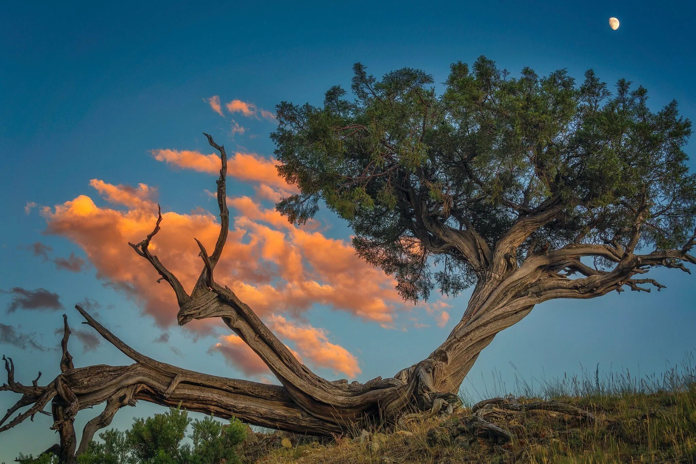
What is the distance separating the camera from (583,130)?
14.5 meters

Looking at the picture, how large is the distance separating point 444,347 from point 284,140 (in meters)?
7.31

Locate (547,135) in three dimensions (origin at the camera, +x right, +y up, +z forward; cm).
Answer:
(515, 250, 1373)

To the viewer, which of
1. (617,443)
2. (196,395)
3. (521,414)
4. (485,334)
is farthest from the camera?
(485,334)

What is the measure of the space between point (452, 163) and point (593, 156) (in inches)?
147

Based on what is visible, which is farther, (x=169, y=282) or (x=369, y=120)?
(x=369, y=120)

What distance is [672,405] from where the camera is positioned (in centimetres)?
765

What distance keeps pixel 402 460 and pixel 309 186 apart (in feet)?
29.1

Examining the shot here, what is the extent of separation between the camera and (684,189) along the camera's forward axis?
1630 centimetres

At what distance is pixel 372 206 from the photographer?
44.5 feet

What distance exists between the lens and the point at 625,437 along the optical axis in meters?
6.59

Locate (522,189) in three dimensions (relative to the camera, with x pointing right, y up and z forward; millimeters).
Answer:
(5350, 1310, 16281)

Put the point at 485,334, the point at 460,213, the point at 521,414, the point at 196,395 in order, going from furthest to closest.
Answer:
the point at 460,213
the point at 485,334
the point at 196,395
the point at 521,414

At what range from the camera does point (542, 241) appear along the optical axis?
58.3ft

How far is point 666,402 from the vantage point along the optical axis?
26.3 ft

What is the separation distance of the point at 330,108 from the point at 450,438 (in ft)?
31.7

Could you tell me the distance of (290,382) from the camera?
11492mm

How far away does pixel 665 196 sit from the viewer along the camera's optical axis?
53.8 feet

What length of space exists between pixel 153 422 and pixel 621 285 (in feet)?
42.7

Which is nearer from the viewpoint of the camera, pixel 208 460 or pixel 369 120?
pixel 208 460

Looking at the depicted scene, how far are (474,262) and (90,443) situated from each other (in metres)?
10.7

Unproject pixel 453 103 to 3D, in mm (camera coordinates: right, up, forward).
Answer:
(2789, 3404, 14062)

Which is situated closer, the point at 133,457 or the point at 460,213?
the point at 133,457
